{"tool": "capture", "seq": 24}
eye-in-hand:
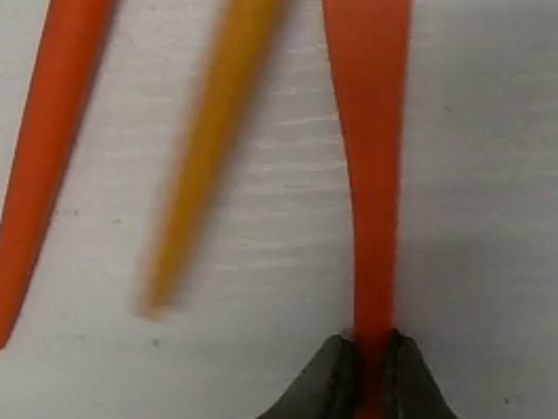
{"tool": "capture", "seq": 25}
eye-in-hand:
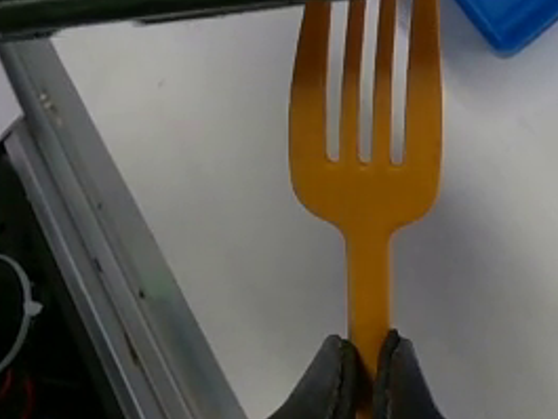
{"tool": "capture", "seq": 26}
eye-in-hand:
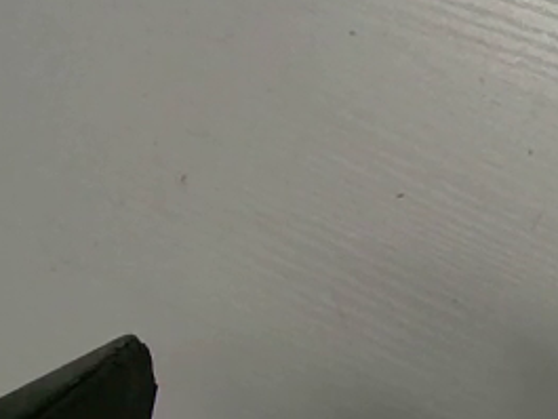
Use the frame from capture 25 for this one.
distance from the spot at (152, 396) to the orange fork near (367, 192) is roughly 30.2 centimeters
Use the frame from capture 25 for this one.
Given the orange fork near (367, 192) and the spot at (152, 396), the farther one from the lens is the spot at (152, 396).
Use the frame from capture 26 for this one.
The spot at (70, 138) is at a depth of 29.0 centimeters.
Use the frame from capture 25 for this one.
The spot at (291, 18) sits 42.3 centimeters from the camera.
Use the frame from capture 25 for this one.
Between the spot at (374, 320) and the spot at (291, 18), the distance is 31.3 centimeters.
